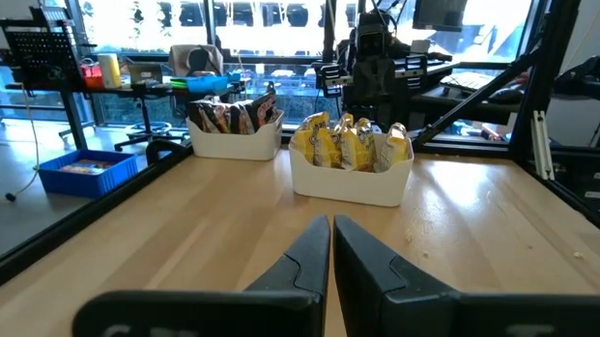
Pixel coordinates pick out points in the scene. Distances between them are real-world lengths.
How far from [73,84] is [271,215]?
7.425 ft

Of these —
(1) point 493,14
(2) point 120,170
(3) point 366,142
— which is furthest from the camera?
(1) point 493,14

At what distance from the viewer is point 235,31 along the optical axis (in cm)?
322.0

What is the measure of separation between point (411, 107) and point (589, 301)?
110.0 centimetres

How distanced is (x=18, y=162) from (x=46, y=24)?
1.663 m

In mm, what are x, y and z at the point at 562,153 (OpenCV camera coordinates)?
(571, -33, 674)

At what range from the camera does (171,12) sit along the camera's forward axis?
10.661ft

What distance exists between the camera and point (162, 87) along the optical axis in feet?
6.662

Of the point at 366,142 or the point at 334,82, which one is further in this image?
the point at 334,82

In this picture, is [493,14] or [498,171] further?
[493,14]

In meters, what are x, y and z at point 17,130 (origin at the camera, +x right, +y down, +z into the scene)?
(-3.384, -0.451, 3.708)

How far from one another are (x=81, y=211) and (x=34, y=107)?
4.256 m

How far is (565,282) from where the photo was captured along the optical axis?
0.338 meters

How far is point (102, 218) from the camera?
0.441m

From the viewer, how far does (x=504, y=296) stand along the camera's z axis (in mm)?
35

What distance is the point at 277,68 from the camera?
3.269 m

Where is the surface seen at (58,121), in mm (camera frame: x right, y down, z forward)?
(-2954, -578, 3783)

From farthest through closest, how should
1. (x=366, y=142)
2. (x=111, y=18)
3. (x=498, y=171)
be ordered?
(x=111, y=18) > (x=498, y=171) > (x=366, y=142)

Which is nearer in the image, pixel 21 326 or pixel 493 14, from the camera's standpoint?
pixel 21 326

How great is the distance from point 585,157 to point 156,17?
371.9cm

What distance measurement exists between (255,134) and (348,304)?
572 mm

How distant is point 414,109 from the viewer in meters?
1.053

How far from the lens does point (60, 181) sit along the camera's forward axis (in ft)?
7.518
